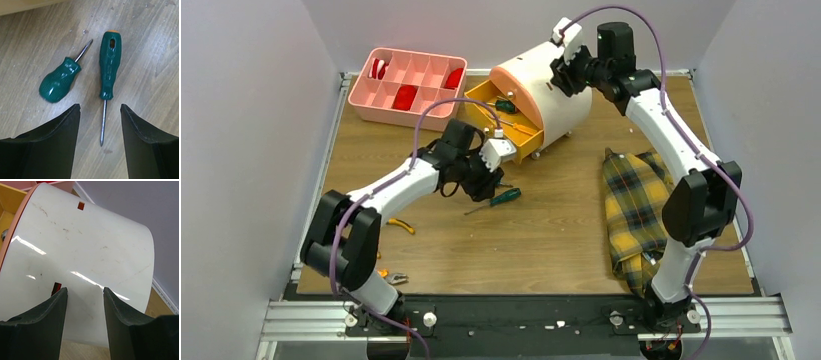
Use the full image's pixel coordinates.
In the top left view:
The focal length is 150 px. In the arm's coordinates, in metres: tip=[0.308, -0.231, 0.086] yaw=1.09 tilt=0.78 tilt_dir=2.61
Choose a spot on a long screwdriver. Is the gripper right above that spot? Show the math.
Long screwdriver: at (109, 67)
Going straight down, the gripper lands at: (99, 97)
Error right in the picture ≈ 0.012 m
Error up in the picture ≈ 0.041 m
Picture right, in the arm's axes = (cos(yaw), sin(yaw)) = (cos(1.09), sin(1.09)) = (0.462, 0.887)
Picture up, in the arm's axes = (-sin(yaw), cos(yaw)) = (-0.887, 0.462)
Move = error right × picture right + error up × picture up = 0.012 × (0.462, 0.887) + 0.041 × (-0.887, 0.462) = (-0.031, 0.030) m
Target = tip + move = (0.308, -0.231) + (-0.031, 0.030) = (0.277, -0.201) m
Distance to move = √((-0.031)² + 0.030²) = 0.043 m
Lined up (within 0.02 m)? 0.043 ≥ 0.02, so no
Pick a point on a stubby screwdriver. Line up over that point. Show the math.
Stubby screwdriver: at (59, 81)
Going straight down, the gripper lands at: (99, 97)
Error right in the picture ≈ -0.047 m
Error up in the picture ≈ 0.025 m
Picture right, in the arm's axes = (cos(yaw), sin(yaw)) = (cos(1.09), sin(1.09)) = (0.462, 0.887)
Picture up, in the arm's axes = (-sin(yaw), cos(yaw)) = (-0.887, 0.462)
Move = error right × picture right + error up × picture up = -0.047 × (0.462, 0.887) + 0.025 × (-0.887, 0.462) = (-0.044, -0.030) m
Target = tip + move = (0.308, -0.231) + (-0.044, -0.030) = (0.264, -0.261) m
Distance to move = √((-0.044)² + (-0.030)²) = 0.053 m
Lined up before moving (within 0.02 m)? 0.053 ≥ 0.02, so no
